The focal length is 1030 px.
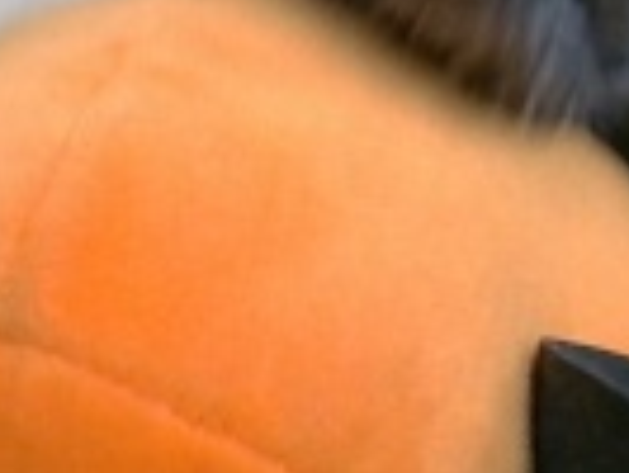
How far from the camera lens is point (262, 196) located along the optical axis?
9.8 centimetres

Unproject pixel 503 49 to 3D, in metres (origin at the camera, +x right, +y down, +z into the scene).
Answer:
(0.018, -0.019, 0.115)

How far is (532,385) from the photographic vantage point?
96 mm

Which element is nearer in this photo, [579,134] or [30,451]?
[30,451]

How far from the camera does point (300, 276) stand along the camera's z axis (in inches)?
3.56

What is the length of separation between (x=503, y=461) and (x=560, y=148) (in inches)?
1.70

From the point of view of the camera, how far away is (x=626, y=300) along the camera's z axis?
0.342 ft

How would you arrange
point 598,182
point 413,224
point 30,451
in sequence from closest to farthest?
1. point 30,451
2. point 413,224
3. point 598,182

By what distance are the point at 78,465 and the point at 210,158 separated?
0.032 metres

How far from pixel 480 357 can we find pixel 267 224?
2.1cm

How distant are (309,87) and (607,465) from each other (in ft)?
0.153

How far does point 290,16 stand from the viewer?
113mm

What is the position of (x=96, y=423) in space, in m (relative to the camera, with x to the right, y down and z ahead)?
(-0.017, 0.015, 0.080)

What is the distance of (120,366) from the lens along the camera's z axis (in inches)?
3.20

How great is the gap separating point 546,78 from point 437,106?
0.039 feet

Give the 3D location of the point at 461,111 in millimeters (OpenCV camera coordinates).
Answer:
(15, -13, 116)

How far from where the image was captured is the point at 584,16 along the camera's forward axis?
12.1 centimetres

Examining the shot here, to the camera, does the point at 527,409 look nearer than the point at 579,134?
Yes

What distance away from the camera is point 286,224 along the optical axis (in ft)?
0.317

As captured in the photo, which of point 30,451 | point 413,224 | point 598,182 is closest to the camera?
point 30,451

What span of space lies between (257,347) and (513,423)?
24 millimetres

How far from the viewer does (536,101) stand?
0.119m
